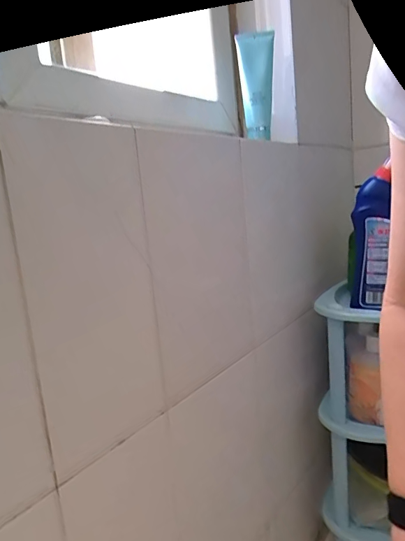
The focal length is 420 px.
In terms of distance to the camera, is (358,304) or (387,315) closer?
(387,315)

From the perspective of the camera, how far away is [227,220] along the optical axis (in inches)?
23.38

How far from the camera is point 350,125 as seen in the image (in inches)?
39.59

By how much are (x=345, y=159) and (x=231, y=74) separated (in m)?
0.38

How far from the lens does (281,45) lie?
714 mm

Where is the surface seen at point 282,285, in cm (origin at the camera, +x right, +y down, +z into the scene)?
(13.7, 2.6, 72.1)

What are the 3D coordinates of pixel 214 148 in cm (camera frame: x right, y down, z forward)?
(1.5, -15.8, 54.5)

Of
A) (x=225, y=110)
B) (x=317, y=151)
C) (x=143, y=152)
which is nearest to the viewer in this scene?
(x=143, y=152)

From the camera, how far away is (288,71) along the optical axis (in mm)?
736

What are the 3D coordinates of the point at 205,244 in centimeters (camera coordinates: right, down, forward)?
(0.4, -3.5, 57.5)

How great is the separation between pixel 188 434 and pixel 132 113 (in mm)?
566

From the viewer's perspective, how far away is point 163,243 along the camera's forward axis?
0.52 metres

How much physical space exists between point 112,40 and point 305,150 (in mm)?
394

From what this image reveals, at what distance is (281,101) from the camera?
2.385ft

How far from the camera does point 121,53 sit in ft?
2.45

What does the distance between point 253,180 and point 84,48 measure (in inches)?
11.92

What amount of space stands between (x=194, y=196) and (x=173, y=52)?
608 mm

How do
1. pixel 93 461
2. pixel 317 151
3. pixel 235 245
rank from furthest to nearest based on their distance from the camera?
pixel 317 151, pixel 235 245, pixel 93 461

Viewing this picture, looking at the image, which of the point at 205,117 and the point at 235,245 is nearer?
the point at 235,245

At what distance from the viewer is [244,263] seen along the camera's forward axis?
63.7 centimetres

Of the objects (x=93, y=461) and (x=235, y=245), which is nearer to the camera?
(x=93, y=461)

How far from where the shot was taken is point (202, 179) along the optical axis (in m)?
0.54

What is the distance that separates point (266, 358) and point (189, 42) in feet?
2.60
